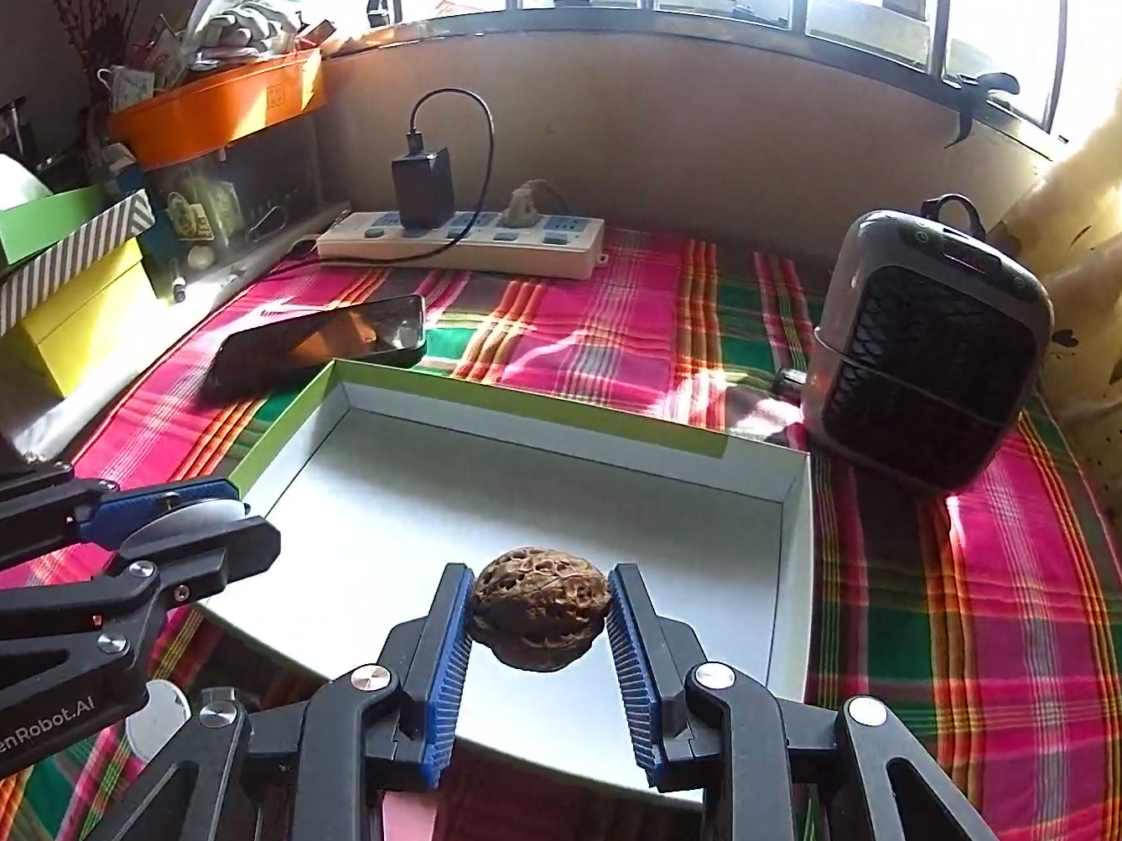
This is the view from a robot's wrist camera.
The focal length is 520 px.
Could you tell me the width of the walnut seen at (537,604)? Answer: 0.029 metres wide.
